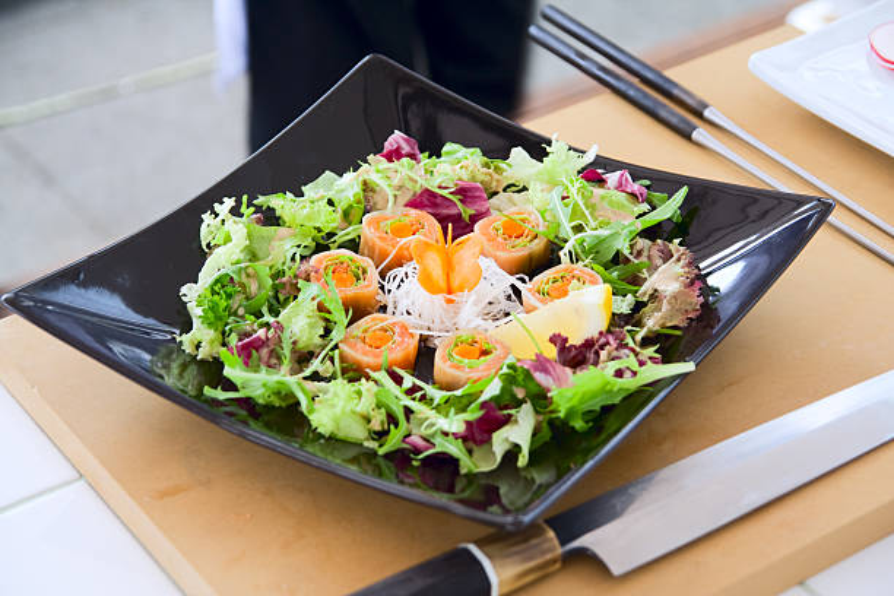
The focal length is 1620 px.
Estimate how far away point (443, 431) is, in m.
0.706
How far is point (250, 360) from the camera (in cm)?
73.8
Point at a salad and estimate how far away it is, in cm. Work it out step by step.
Pixel: (444, 307)
Endpoints: (177, 338), (703, 294)
Span in pixels = √((703 − 177)² + (338 − 294)²) = 528 px
Physical span ≈ 25.2 cm
Depth = focal length × physical span ÷ span in pixels = 1620 × 25.2 ÷ 528 = 77.3 cm
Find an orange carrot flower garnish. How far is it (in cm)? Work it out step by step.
Pixel: (447, 263)
Endpoints: (417, 263), (479, 265)
Span in pixels = √((479 − 417)² + (265 − 263)²) = 62 px
Physical span ≈ 3.0 cm
Depth = focal length × physical span ÷ span in pixels = 1620 × 3.0 ÷ 62 = 78.4 cm
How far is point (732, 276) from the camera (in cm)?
78.9
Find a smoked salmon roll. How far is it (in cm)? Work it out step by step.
Pixel: (395, 235)
Endpoints: (360, 251), (436, 219)
Span in pixels = √((436 − 360)² + (251 − 219)²) = 82 px
Physical span ≈ 4.2 cm
Depth = focal length × physical span ÷ span in pixels = 1620 × 4.2 ÷ 82 = 83.0 cm
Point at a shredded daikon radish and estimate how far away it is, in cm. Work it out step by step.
Pixel: (453, 306)
Endpoints: (386, 303), (517, 300)
Span in pixels = √((517 − 386)² + (303 − 300)²) = 131 px
Physical span ≈ 6.4 cm
Depth = focal length × physical span ÷ span in pixels = 1620 × 6.4 ÷ 131 = 79.1 cm
